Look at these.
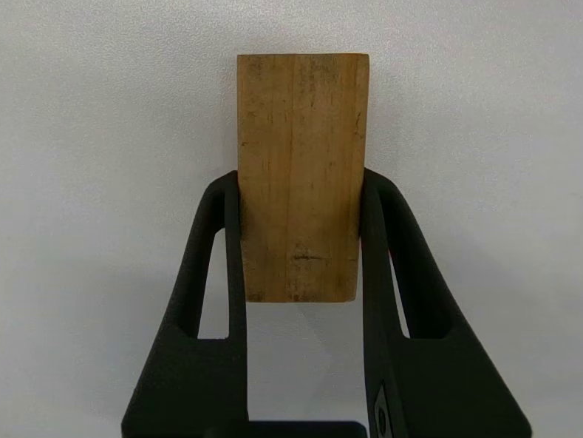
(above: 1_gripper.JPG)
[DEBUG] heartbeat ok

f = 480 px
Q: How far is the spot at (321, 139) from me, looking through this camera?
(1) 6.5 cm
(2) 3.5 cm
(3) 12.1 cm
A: (3) 12.1 cm
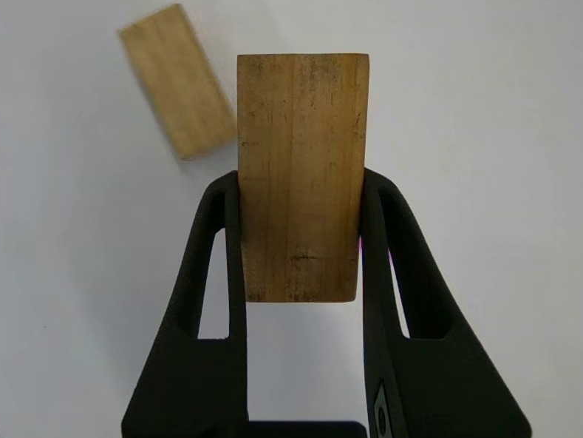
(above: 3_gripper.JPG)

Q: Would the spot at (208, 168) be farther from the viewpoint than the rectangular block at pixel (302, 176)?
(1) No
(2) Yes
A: (2) Yes
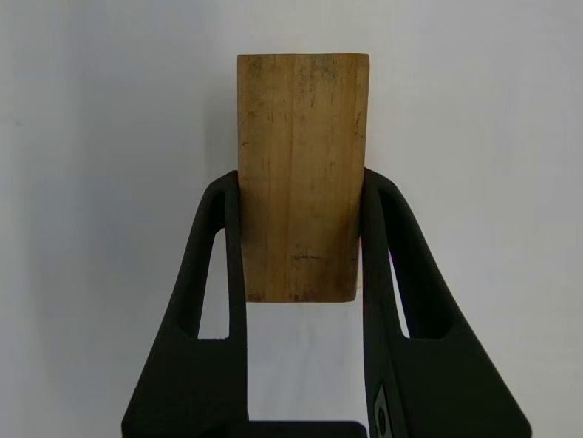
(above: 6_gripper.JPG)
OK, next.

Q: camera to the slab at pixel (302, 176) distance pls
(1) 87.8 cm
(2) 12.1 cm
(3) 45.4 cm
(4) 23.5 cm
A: (2) 12.1 cm
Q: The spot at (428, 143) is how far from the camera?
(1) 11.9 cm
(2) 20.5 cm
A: (2) 20.5 cm
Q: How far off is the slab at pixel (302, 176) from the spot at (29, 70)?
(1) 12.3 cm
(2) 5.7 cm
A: (1) 12.3 cm
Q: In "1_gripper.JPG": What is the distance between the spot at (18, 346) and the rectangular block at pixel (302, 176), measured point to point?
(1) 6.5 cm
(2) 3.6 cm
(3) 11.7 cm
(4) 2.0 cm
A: (3) 11.7 cm
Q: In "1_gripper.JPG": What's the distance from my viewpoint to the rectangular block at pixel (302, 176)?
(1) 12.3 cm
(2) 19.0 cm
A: (1) 12.3 cm
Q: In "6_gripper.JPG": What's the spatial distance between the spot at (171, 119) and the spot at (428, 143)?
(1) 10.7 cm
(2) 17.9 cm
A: (1) 10.7 cm
